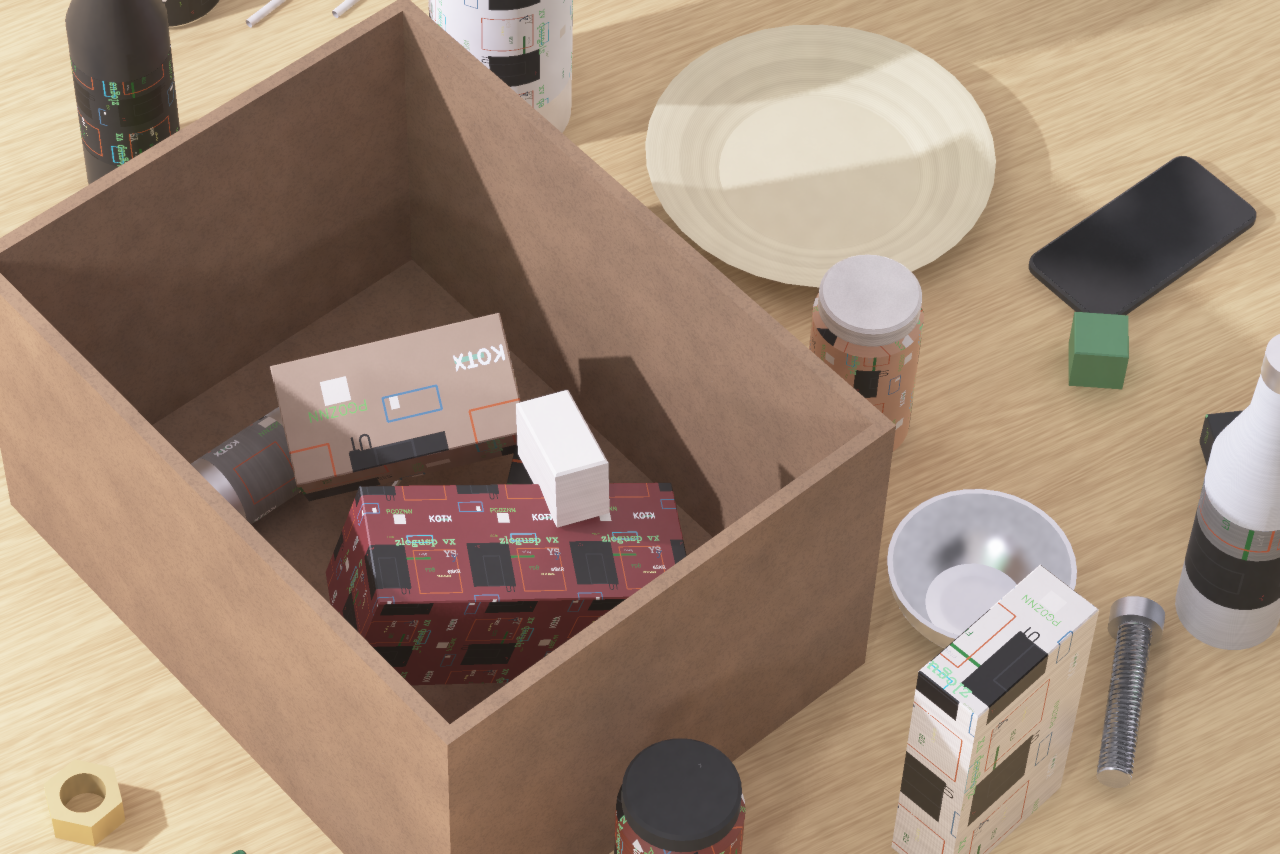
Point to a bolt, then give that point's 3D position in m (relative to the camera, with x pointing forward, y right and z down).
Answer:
(1127,684), at (2.050, 0.270, 0.143)

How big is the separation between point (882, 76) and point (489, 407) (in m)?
0.438

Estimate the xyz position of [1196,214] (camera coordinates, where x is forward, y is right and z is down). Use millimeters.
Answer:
(2281, 343, -131)

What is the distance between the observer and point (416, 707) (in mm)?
1795

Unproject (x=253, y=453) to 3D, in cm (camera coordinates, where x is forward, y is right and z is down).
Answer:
(209.8, -21.9, 1.5)

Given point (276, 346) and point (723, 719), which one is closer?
point (723, 719)

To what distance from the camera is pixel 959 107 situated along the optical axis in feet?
7.597

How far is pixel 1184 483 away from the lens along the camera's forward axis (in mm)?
2165

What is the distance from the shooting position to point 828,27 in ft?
7.710

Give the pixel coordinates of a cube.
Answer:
(1098, 350)

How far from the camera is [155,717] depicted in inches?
80.65

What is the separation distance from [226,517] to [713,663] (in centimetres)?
27.0

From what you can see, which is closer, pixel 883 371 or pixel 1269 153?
pixel 883 371

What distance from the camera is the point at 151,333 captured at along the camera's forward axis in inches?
82.98

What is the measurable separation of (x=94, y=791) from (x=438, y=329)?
0.314 metres

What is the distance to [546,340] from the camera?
2.162 meters

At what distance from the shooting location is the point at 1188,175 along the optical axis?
2.300 meters

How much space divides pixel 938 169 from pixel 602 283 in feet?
1.053

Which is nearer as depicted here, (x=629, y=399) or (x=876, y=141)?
(x=629, y=399)
